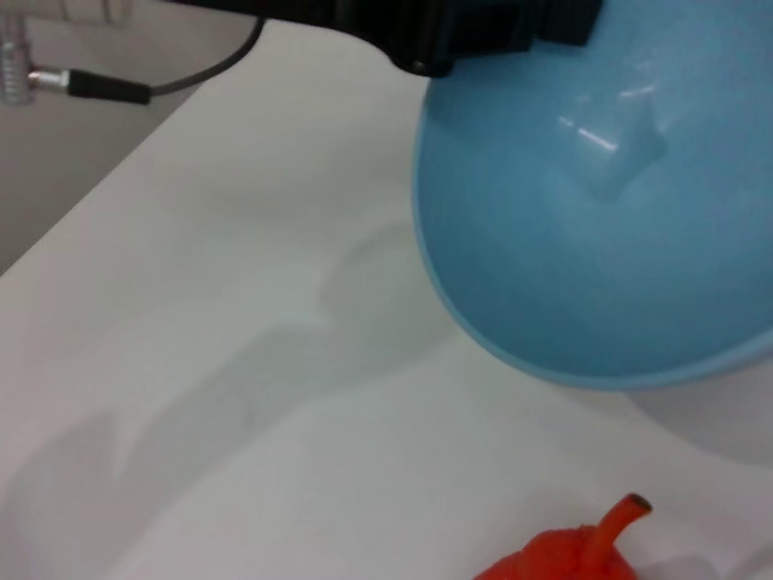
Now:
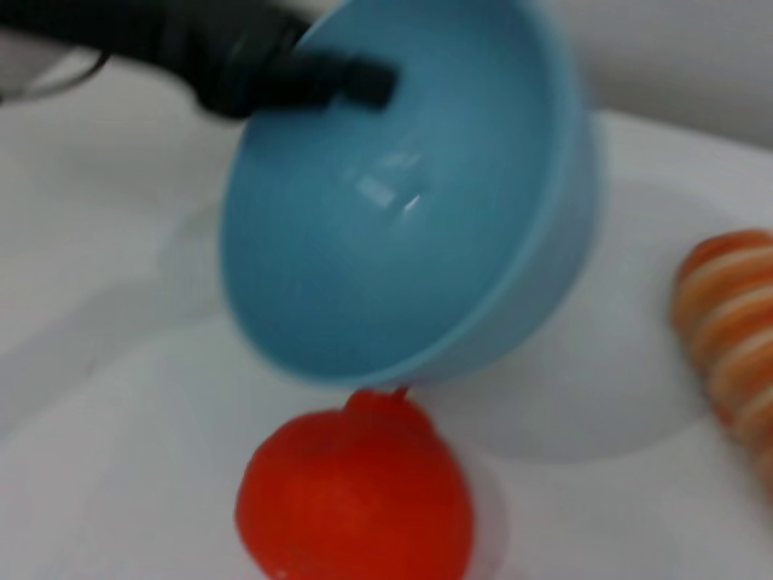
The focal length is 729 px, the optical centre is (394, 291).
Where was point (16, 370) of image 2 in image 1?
[166, 435]
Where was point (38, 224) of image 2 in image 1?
[178, 277]
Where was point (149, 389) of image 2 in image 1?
[310, 451]
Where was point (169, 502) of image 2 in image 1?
out of view
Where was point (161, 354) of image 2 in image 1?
[319, 410]
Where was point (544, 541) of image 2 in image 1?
out of view
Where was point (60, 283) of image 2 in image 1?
[206, 337]
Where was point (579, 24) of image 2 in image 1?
out of view
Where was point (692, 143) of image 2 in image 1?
out of view
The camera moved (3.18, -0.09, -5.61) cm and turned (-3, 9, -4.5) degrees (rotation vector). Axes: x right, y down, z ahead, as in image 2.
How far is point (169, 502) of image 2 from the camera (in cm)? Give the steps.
In image 1: out of view, so can't triangulate
Depth ≈ 32.2 cm
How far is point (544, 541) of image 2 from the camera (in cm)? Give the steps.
In image 1: out of view, so can't triangulate
Depth ≈ 26.5 cm
